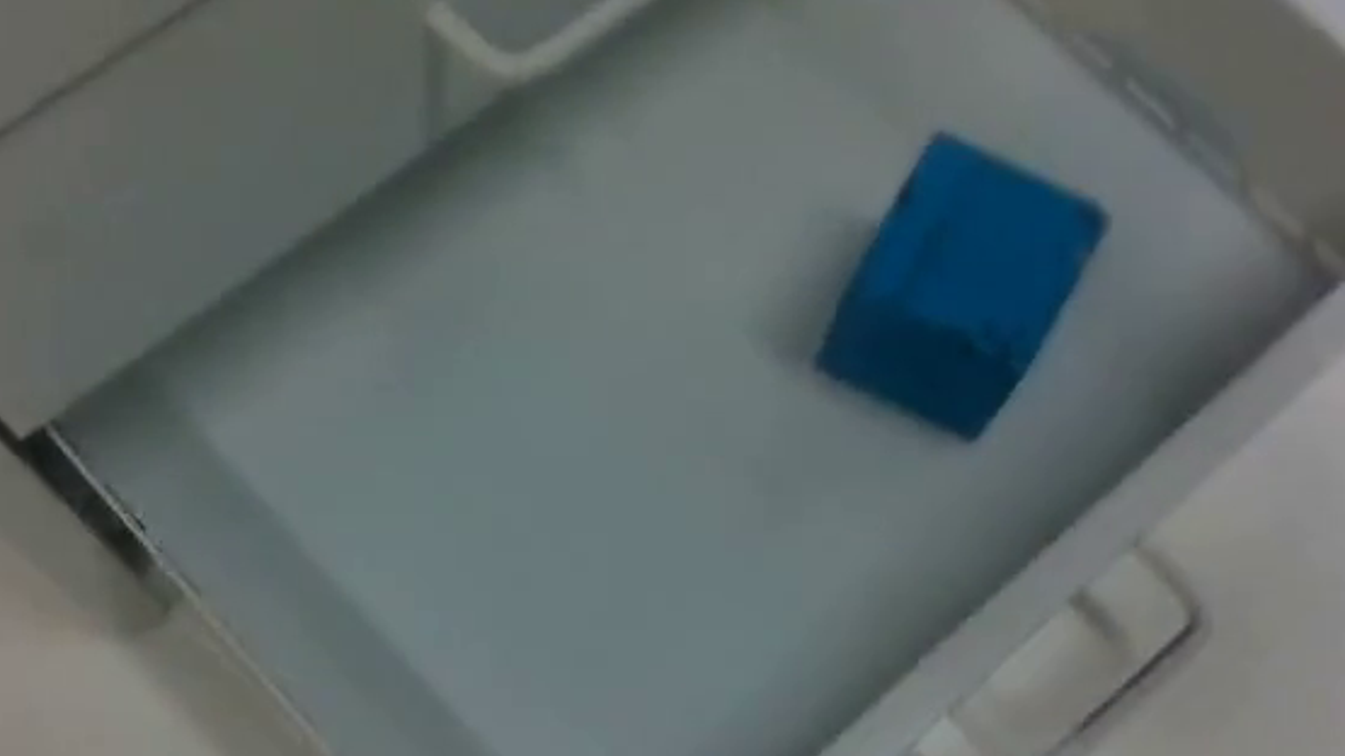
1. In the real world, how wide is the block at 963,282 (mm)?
Best guess: 48mm.
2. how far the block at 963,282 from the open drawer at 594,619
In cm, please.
About 12.8cm.
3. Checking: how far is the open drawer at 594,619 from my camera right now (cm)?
It's roughly 40.2cm from the lens.
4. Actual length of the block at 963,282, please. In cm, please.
Somewhere around 6.7cm.
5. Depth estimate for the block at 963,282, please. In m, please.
It's 0.364m away.
